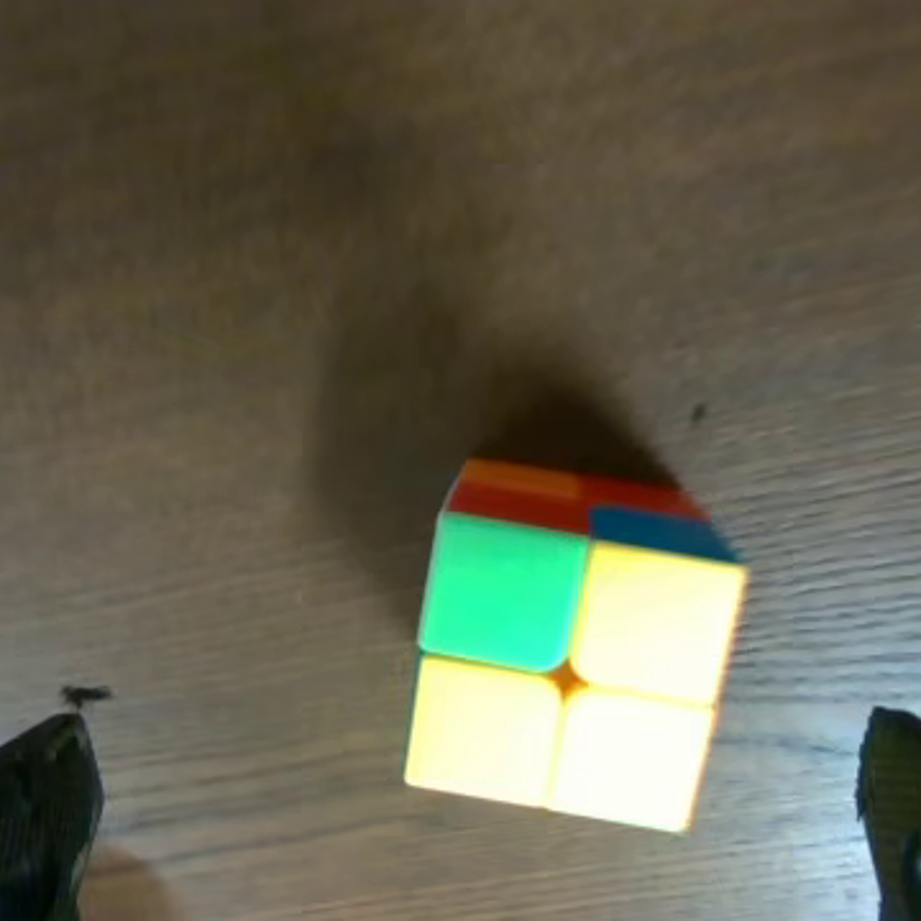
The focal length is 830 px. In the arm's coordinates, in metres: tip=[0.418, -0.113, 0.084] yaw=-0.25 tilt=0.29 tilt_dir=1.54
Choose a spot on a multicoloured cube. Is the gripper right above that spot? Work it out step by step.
Multicoloured cube: pixel (587, 571)
Spot straight below the gripper: (475, 632)
Error right in the picture ~ 0.018 m
Error up in the picture ~ 0.011 m
Picture right, in the arm's axes = (cos(yaw), sin(yaw)) = (cos(-0.25), sin(-0.25)) = (0.969, -0.247)
Picture up, in the arm's axes = (-sin(yaw), cos(yaw)) = (0.247, 0.969)
Move = error right * picture right + error up * picture up = 0.018 * (0.969, -0.247) + 0.011 * (0.247, 0.969) = (0.020, 0.006) m
New position = tip + move = (0.418, -0.113) + (0.020, 0.006) = (0.438, -0.107) m
Length of the move = sqrt(0.020**2 + 0.006**2) = 0.021 m
Lined up (within 0.02 m)? 0.021 >= 0.02, so no
